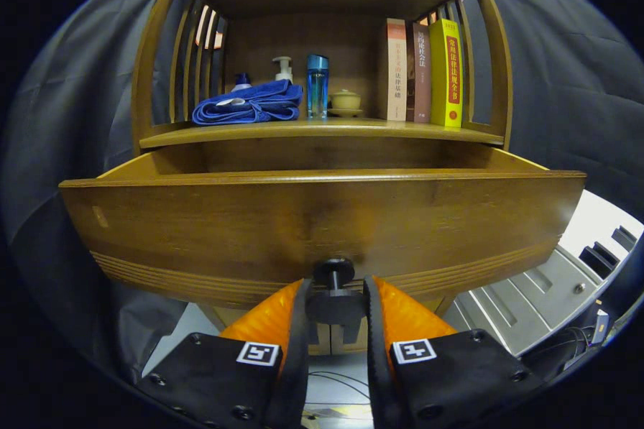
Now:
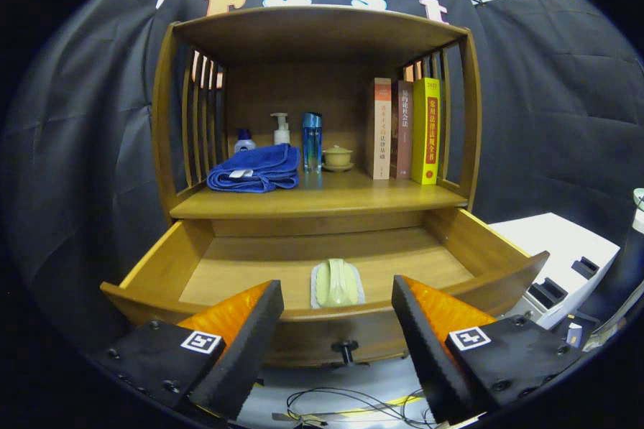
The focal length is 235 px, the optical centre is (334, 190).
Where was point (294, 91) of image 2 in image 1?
[300, 39]
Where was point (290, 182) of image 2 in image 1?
[288, 113]
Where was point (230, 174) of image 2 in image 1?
[217, 103]
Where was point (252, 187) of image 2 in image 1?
[242, 118]
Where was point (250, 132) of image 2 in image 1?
[249, 77]
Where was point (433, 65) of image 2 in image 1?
[449, 12]
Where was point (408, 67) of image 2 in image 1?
[422, 20]
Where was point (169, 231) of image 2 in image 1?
[136, 158]
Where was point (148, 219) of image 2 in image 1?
hidden
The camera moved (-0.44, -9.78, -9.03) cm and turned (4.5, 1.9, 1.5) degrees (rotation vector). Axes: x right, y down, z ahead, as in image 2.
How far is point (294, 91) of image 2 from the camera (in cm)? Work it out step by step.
In image 1: (300, 39)
Lens distortion: too large to triangulate
Depth ≈ 62.7 cm
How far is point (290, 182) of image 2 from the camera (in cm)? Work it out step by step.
In image 1: (288, 113)
Lens distortion: too large to triangulate
Depth ≈ 48.6 cm
